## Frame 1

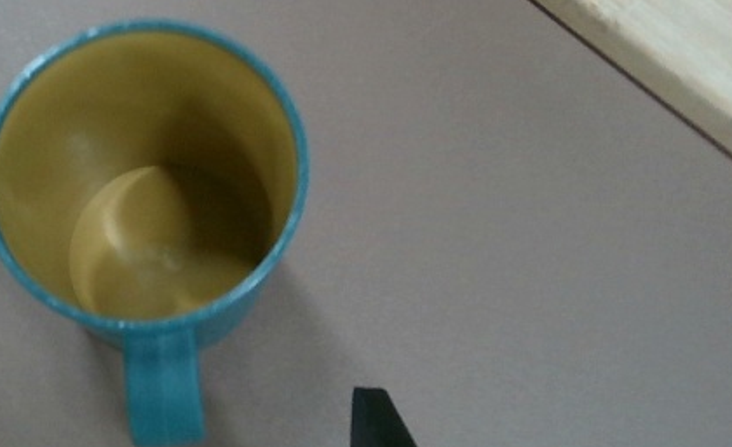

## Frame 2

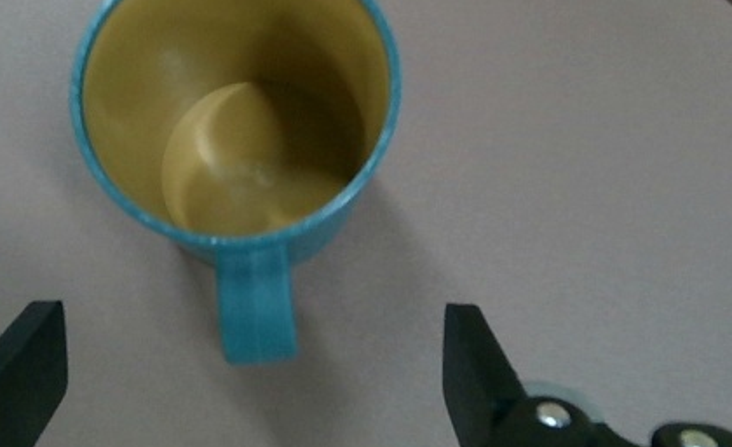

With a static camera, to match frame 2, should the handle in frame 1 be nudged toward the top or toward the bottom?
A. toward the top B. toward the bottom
A. toward the top

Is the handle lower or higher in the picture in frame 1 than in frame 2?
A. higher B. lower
B. lower

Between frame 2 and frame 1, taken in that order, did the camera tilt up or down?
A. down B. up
B. up

